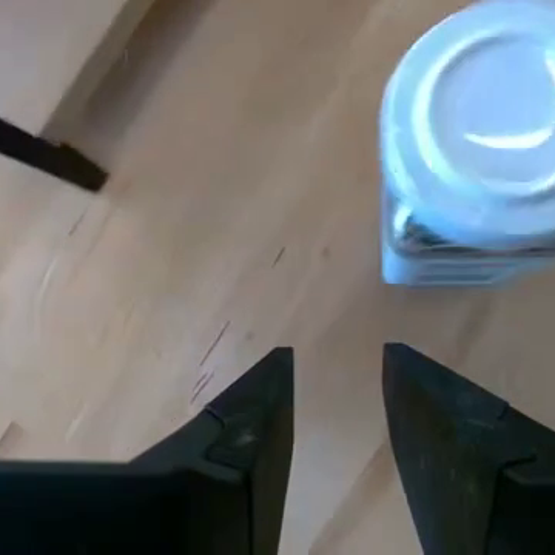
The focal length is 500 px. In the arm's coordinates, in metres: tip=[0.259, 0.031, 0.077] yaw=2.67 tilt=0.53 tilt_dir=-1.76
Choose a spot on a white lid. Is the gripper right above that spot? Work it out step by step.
White lid: pixel (518, 124)
Going straight down, the gripper lands at: (350, 364)
Error right in the image ≈ 0.035 m
Error up in the image ≈ 0.042 m
Image right, in the arm's axes = (cos(yaw), sin(yaw)) = (cos(2.67), sin(2.67)) = (-0.891, 0.454)
Image up, in the arm's axes = (-sin(yaw), cos(yaw)) = (-0.454, -0.891)
Move = error right × image right + error up × image up = 0.035 × (-0.891, 0.454) + 0.042 × (-0.454, -0.891) = (-0.050, -0.022) m
New position = tip + move = (0.259, 0.031) + (-0.050, -0.022) = (0.209, 0.009) m
Length of the move = √((-0.050)² + (-0.022)²) = 0.055 m
Lined up (within 0.02 m)? 0.055 ≥ 0.02, so no
